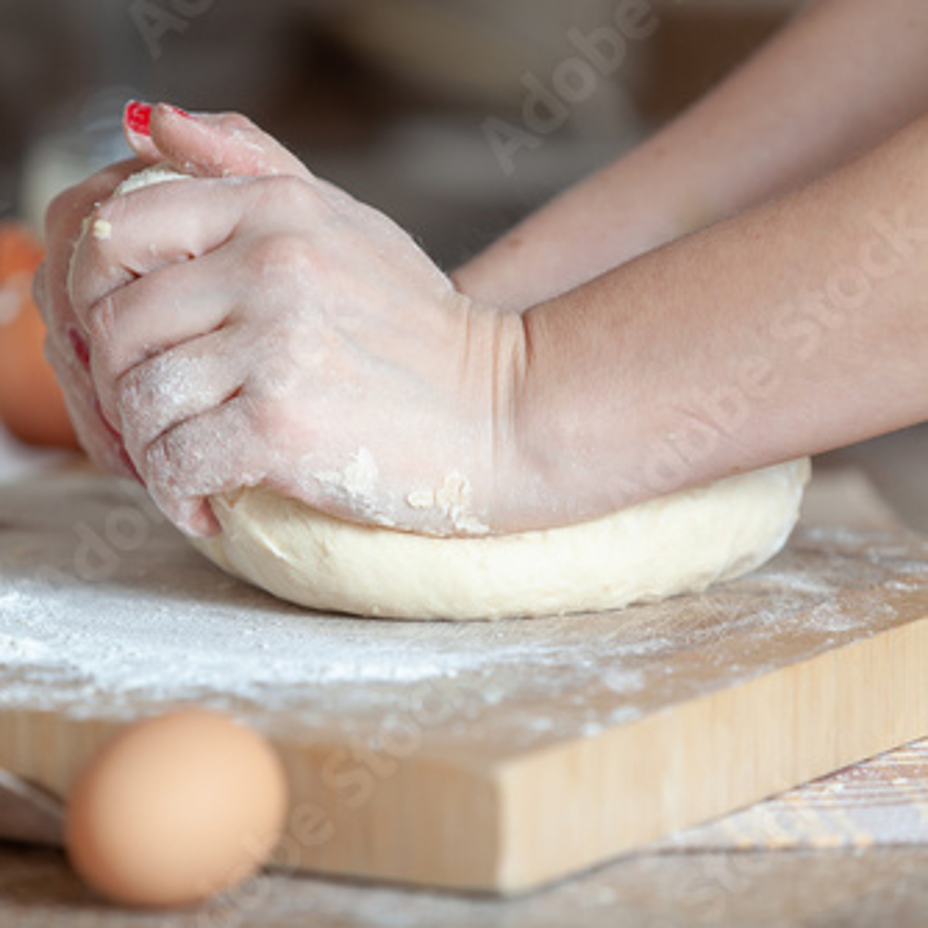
For the brown egg at pixel (176, 809), is its width over 20 millimeters?
Answer:
Yep
For the raw dough at pixel (501, 562), is its width over 81 millimeters?
Answer:
Yep
which one is more distant the raw dough at pixel (501, 562) or the brown egg at pixel (176, 809)
Reply in plain English.
Answer:
the raw dough
